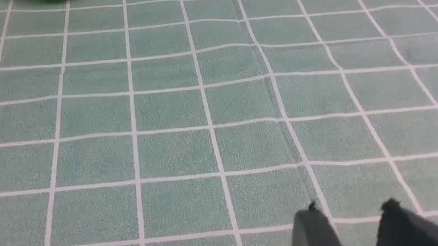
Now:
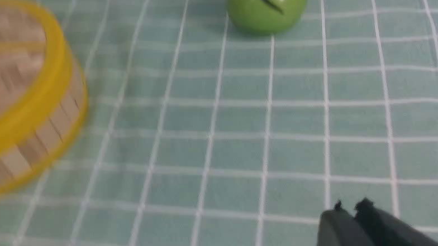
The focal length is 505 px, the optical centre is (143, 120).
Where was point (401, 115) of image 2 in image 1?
[210, 62]
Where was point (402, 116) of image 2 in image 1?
[211, 63]
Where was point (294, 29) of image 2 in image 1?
out of view
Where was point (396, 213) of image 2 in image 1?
[214, 163]
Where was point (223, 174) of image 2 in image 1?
[2, 146]
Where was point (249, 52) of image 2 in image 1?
[40, 17]
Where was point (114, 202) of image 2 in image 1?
out of view
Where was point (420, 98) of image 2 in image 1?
[228, 47]
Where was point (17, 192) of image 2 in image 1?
out of view
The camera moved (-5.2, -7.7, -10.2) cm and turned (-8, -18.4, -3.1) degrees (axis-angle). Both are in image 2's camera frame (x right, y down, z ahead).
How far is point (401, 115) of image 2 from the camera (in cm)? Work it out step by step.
Same point in image 1: (210, 62)
Lens distortion: small
Corrected for the turn = (210, 62) rotated by (8, 18.4, 3.1) degrees = (399, -13)
Shift in y = -13 - 115 = -128 px
Pixels from centre = -13 - 120 = -133 px
Depth = (focal length × move down - pixels from centre × move ahead) / shift = (505 × (-7.7) - (-133) × (-10.2)) / (-128) = (-3888.5 - 1356.6) / (-128) = -5245.1 / (-128) = 41.0 cm
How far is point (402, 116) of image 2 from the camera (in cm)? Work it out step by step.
Same point in image 1: (211, 63)
Lens distortion: small
Corrected for the turn = (211, 63) rotated by (8, 18.4, 3.1) degrees = (400, -12)
Shift in y = -12 - 116 = -128 px
Pixels from centre = -12 - 120 = -132 px
Depth = (focal length × move down - pixels from centre × move ahead) / shift = (505 × (-7.7) - (-132) × (-10.2)) / (-128) = (-3888.5 - 1346.4) / (-128) = -5234.9 / (-128) = 40.9 cm
